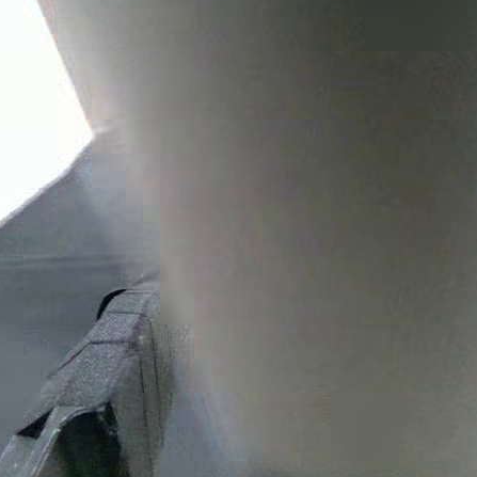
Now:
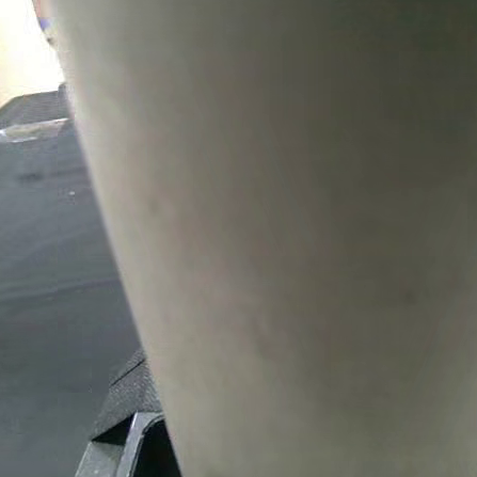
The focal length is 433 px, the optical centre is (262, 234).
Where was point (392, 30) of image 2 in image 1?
out of view
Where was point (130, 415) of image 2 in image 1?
on the gripper
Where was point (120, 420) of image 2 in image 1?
on the gripper
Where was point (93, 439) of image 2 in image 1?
on the gripper
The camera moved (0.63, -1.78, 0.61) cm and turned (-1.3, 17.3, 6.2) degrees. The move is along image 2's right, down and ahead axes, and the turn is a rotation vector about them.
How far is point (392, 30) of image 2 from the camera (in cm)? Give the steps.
Match in image 1: out of view, so can't triangulate
Depth ≈ 3.6 cm
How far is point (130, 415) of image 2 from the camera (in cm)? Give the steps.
Match in image 1: it moves with the camera, so can't triangulate
Depth ≈ 6.4 cm
